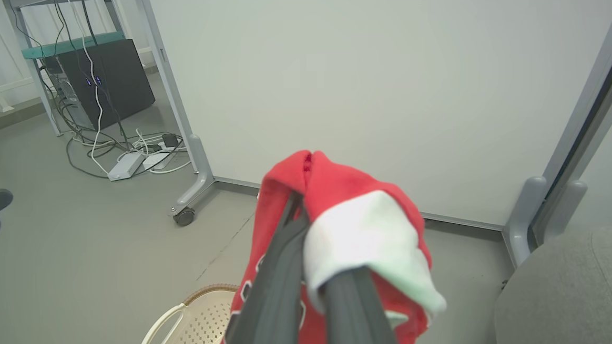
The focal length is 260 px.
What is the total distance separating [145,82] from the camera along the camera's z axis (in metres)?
1.864

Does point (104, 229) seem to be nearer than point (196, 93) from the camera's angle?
No

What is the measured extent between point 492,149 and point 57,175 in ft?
5.590

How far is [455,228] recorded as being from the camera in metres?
0.744

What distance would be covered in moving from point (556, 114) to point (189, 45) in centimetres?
85.2

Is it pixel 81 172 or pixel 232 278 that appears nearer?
pixel 232 278

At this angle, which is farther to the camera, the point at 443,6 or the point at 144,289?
the point at 144,289

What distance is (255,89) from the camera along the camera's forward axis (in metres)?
0.681

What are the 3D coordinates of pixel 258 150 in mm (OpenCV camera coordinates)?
(-145, -65, 798)

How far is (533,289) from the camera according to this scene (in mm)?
329

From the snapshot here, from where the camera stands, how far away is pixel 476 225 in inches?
26.17

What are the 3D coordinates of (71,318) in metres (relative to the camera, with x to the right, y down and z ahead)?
(-0.574, 0.358, 0.613)

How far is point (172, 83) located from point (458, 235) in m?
0.950

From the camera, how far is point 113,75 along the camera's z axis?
160.8 centimetres

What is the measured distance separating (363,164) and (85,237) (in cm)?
92.2

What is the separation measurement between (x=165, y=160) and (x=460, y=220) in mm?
1213

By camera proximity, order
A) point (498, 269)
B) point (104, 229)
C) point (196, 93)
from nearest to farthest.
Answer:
point (498, 269), point (196, 93), point (104, 229)

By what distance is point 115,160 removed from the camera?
1.260 meters

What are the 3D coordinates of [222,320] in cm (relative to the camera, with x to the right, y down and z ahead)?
(-17.1, 30.5, 52.4)

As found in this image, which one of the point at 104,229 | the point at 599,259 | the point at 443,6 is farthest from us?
the point at 104,229

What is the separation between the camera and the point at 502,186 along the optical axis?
0.582 metres

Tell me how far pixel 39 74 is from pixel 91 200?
104.2 cm

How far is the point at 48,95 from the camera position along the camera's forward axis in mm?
1521
